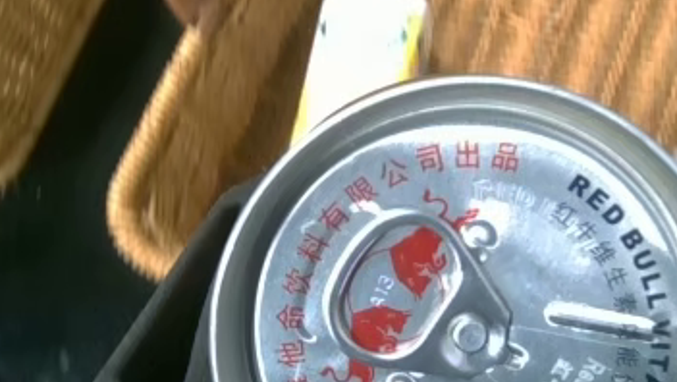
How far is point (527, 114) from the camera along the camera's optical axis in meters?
0.084

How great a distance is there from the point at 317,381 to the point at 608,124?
0.170ft

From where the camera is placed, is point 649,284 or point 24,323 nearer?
point 649,284

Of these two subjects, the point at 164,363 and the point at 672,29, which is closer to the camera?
the point at 164,363

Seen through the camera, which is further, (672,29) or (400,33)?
(672,29)

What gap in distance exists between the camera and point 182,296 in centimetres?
9.8

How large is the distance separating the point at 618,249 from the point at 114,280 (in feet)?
0.828

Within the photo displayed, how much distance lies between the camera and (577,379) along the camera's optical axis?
77 mm

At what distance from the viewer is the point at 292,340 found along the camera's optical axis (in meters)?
0.084

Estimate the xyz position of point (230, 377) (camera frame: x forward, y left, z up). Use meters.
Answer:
(0.082, 0.014, -0.024)

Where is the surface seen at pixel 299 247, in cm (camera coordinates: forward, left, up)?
(8.6, 0.5, -0.8)

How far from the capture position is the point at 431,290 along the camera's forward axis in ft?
0.266

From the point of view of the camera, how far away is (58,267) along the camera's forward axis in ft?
0.967

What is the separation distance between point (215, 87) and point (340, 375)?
0.184m

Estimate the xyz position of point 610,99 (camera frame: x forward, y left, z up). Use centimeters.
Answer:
(26.6, -11.9, 4.0)

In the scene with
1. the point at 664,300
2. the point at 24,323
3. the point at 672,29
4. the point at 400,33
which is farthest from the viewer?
the point at 24,323

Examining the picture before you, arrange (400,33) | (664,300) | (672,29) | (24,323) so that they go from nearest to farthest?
(664,300) → (400,33) → (672,29) → (24,323)

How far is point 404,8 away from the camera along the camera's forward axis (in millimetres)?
239

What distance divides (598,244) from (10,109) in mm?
278

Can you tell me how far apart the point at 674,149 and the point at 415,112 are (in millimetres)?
216

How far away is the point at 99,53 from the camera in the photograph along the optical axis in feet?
1.042

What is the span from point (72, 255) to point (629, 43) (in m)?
0.268

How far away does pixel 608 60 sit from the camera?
0.271m
